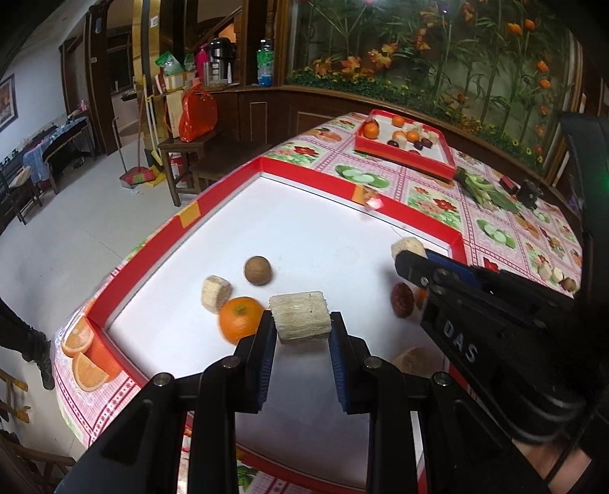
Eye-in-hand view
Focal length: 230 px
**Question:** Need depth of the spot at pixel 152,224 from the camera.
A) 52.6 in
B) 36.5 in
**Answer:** A)

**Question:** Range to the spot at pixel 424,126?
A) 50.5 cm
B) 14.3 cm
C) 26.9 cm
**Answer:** A)

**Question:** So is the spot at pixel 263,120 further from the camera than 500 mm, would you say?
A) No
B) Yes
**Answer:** B)

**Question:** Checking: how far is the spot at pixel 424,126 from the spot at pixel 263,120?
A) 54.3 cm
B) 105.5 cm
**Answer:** B)

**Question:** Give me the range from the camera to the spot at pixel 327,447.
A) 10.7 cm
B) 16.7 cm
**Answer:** A)

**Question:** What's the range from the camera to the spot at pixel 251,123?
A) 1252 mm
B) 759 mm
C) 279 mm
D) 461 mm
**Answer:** A)

